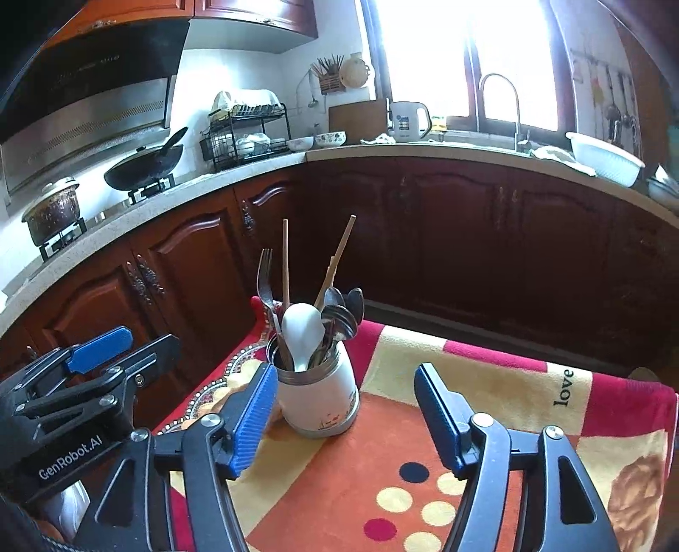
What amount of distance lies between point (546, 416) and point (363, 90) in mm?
1635

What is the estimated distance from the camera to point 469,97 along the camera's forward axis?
928mm

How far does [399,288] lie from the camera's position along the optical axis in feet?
3.74

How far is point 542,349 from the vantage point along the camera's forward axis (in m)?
0.87

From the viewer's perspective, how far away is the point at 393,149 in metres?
0.79

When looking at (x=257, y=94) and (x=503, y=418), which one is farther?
(x=257, y=94)

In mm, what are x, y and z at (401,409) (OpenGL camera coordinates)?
(79, -143, -323)

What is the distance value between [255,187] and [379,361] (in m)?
0.77

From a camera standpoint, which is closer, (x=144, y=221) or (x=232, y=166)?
(x=144, y=221)

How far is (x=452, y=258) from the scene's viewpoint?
0.92m

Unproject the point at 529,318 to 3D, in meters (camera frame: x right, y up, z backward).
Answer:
(0.750, -0.066, -0.853)

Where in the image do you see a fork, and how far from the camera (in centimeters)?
(265, 276), 27.5 centimeters

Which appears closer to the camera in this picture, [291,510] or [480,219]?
[291,510]

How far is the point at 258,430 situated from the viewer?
89 mm

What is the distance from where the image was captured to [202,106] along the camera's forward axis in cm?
91.4

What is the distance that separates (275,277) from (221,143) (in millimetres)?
785

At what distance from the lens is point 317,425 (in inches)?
11.24

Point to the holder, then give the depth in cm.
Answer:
[316,395], 25.9 cm

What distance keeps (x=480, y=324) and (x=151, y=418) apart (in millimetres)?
1303
